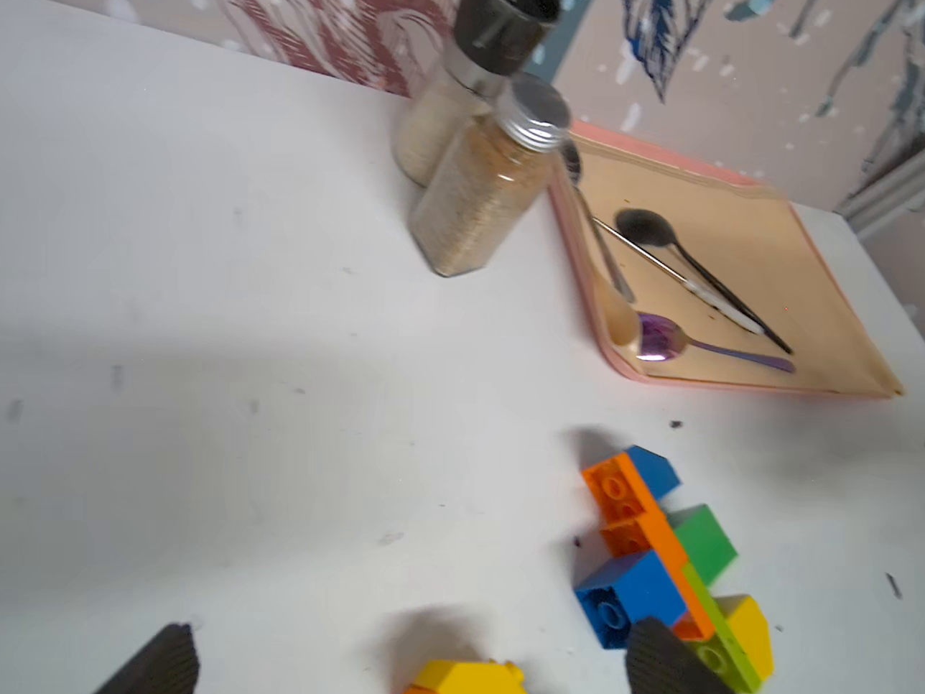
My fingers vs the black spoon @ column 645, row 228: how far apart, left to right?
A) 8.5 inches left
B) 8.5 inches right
B) 8.5 inches right
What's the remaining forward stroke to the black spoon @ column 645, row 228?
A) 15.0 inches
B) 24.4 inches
A) 15.0 inches
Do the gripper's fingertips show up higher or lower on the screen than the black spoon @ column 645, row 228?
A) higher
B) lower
B) lower
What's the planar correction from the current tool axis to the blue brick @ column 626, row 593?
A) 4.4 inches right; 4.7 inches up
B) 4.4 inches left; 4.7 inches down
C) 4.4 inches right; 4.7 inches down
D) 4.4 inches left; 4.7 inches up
C) 4.4 inches right; 4.7 inches down
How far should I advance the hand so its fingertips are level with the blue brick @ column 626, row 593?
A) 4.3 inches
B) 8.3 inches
A) 4.3 inches
